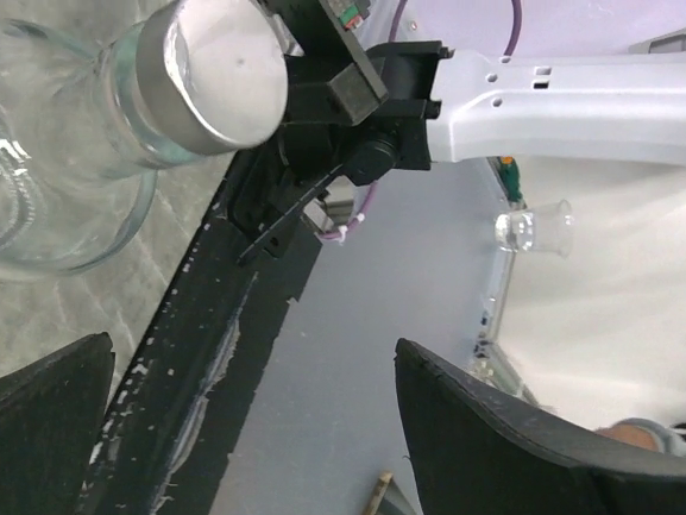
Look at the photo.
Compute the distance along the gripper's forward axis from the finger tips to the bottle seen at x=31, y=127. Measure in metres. 0.048 m
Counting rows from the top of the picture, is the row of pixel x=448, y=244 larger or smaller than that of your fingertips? smaller
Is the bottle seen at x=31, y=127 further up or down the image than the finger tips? up
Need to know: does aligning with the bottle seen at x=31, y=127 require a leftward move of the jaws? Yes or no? yes
